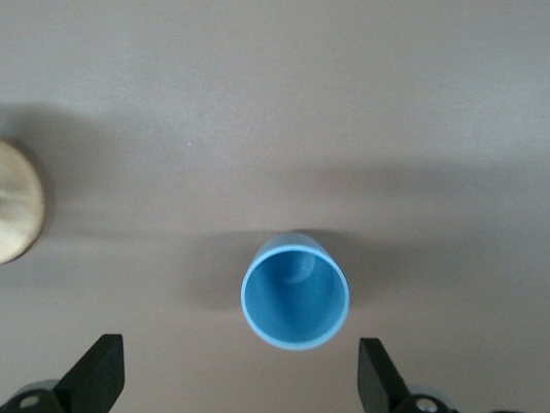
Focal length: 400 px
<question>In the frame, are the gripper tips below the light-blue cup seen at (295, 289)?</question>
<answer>yes</answer>
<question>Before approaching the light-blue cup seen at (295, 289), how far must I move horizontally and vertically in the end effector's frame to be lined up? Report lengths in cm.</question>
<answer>3.7cm right, 3.3cm down</answer>
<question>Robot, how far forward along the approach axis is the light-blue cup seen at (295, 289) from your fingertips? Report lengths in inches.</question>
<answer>8.4in</answer>
